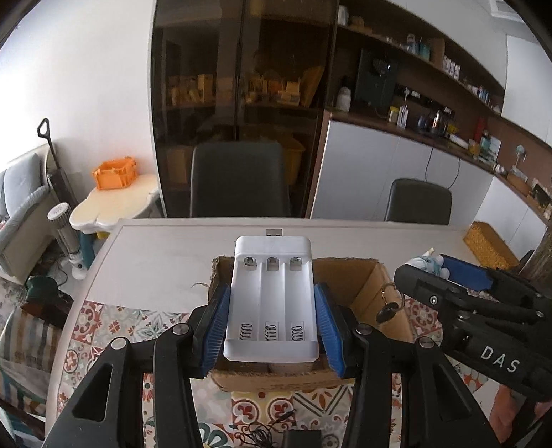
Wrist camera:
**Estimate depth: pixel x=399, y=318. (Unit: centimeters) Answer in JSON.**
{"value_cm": 22.6}

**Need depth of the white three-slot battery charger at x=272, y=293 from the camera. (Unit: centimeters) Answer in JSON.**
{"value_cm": 11.2}

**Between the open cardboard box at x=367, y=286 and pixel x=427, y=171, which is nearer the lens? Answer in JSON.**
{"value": "open cardboard box at x=367, y=286"}

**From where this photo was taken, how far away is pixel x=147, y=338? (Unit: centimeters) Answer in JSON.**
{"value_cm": 29.5}

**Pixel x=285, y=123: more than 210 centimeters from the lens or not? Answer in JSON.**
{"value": false}

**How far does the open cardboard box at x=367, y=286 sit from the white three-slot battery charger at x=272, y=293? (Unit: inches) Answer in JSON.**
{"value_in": 10.0}

